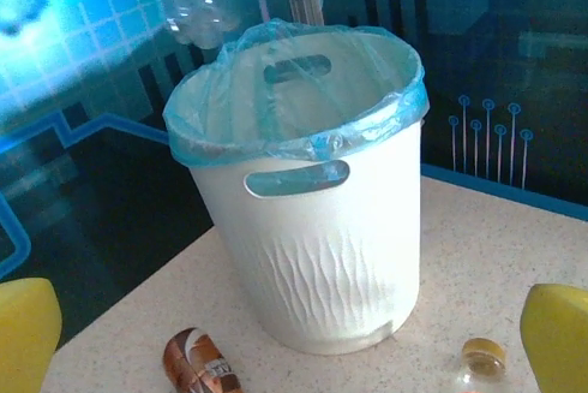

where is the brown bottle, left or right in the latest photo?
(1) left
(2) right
1
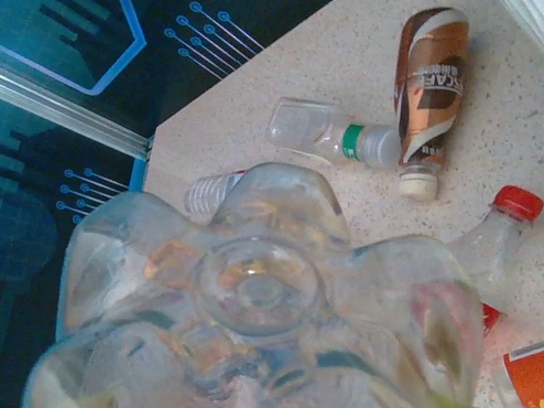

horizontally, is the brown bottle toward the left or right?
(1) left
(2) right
2
